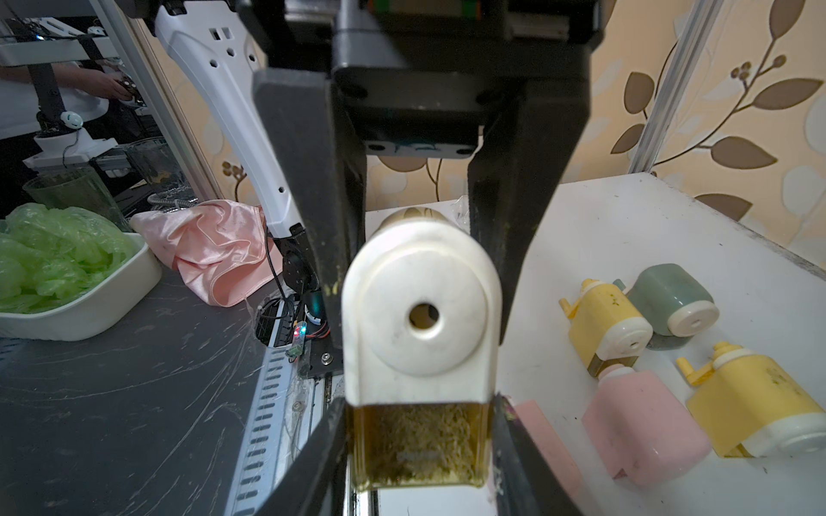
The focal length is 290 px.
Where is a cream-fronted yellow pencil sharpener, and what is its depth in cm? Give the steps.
Location: (423, 291)
Edges: (343, 350), (498, 345)
Apparent span = √((498 − 343)² + (350 − 345)²) = 155 px
Actual span ≈ 4.5 cm
Distance from the camera = focal length × actual span ÷ apparent span = 290 × 4.5 ÷ 155 = 8.4 cm
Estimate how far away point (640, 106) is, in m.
0.661
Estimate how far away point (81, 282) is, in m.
0.432
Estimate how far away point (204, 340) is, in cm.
39.8
